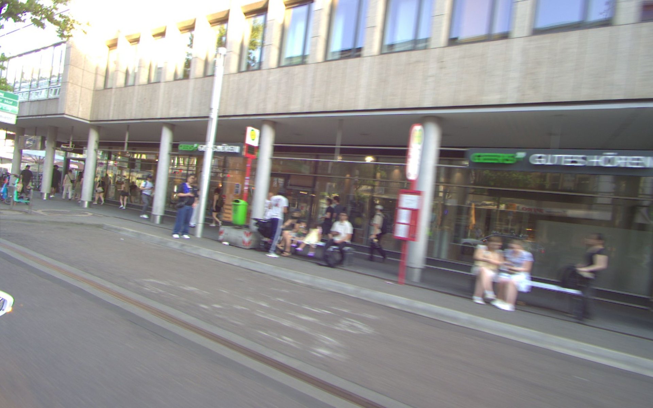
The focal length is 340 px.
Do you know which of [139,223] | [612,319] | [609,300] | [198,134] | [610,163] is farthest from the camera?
[198,134]

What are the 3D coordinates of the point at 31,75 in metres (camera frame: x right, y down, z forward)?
(-15.11, -6.73, 17.09)

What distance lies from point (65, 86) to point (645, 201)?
68.6 feet

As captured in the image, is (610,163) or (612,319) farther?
(612,319)

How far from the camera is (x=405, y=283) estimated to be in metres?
7.79

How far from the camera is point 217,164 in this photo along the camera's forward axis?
22346mm

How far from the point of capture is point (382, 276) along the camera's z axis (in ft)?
26.8

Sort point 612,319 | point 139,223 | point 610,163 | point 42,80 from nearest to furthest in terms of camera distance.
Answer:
1. point 610,163
2. point 612,319
3. point 139,223
4. point 42,80

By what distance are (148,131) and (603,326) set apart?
55.3ft

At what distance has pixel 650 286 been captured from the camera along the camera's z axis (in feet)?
27.3

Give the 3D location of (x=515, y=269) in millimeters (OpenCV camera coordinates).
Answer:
(3665, 1064, 6575)

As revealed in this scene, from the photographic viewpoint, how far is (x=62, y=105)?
1455cm

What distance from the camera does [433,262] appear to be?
1089 cm

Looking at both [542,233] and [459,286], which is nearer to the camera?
[459,286]

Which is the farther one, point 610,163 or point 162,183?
point 162,183

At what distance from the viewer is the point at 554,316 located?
6.39 m

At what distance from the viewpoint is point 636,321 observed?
22.5 ft

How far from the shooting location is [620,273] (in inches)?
340

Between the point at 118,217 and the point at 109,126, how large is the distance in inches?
176

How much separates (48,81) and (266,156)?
1343 centimetres

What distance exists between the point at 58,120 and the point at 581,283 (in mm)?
20215

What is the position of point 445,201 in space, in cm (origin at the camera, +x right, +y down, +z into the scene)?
(378, -36, 1077)

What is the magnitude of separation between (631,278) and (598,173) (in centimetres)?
400
